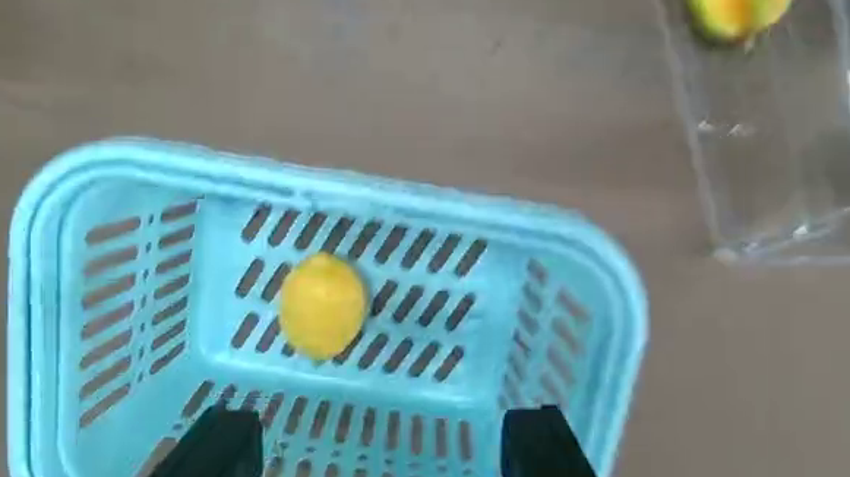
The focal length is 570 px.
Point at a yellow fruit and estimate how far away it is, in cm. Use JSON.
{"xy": [324, 299], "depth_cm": 41.2}
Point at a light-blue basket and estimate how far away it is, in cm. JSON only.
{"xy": [155, 249], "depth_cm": 38.4}
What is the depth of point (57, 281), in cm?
29.4
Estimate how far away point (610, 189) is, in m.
0.448
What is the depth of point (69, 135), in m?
0.443
